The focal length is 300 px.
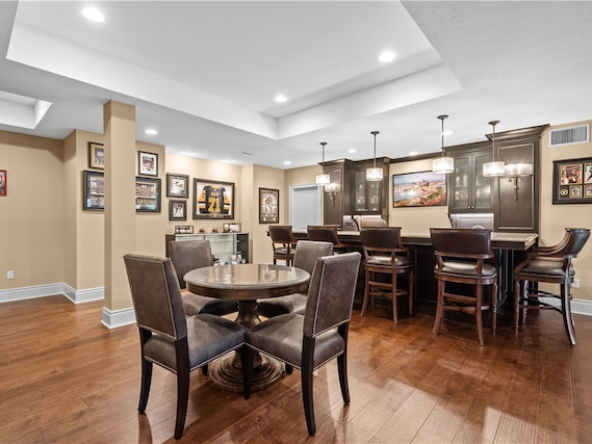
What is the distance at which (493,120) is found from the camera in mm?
3956

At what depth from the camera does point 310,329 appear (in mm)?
1601

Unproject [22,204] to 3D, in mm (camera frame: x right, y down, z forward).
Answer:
(-4050, -264, 4234)

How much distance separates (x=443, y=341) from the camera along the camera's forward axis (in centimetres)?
287

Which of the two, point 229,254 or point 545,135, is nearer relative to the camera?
point 545,135

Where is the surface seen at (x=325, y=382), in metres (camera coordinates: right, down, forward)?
(0.21, 1.16, 2.15)

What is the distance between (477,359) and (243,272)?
206 cm

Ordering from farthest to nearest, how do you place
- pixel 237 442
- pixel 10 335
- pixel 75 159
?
pixel 75 159, pixel 10 335, pixel 237 442

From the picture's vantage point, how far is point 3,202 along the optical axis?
13.4 ft

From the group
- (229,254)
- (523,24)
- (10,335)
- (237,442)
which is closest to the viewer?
(237,442)

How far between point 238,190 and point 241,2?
16.5 ft

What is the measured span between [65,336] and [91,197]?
210 centimetres

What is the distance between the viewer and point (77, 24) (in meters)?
2.38

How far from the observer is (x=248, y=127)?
4.29m

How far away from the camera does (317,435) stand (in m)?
1.60

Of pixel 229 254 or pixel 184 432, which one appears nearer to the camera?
pixel 184 432

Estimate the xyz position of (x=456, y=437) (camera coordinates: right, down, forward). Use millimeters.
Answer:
(851, 1149, 1612)

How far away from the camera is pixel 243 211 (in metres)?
6.96

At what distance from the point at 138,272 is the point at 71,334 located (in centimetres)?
214

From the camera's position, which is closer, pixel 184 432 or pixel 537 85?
pixel 184 432

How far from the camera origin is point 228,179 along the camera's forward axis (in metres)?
6.79

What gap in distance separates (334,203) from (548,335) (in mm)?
4271

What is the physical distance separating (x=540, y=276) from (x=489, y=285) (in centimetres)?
43
